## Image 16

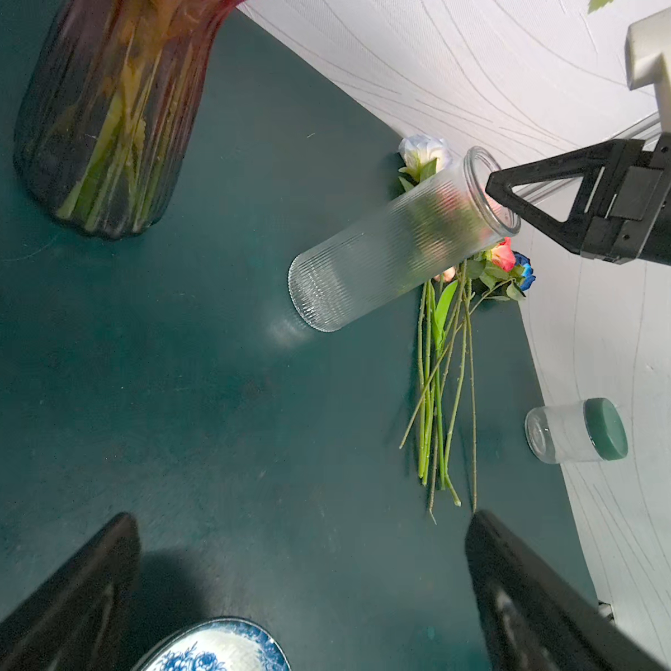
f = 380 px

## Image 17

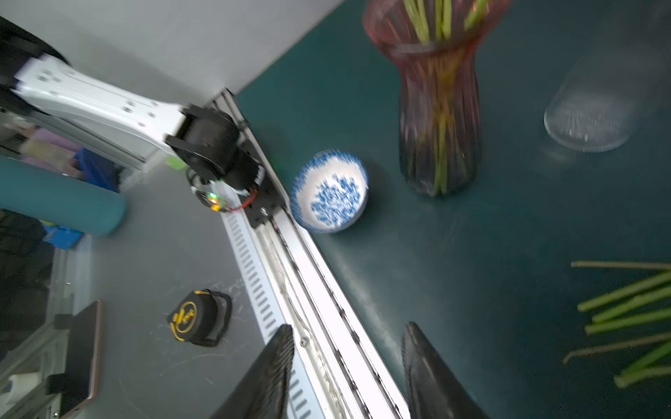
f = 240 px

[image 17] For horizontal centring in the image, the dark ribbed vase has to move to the left.
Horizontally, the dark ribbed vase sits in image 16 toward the left.
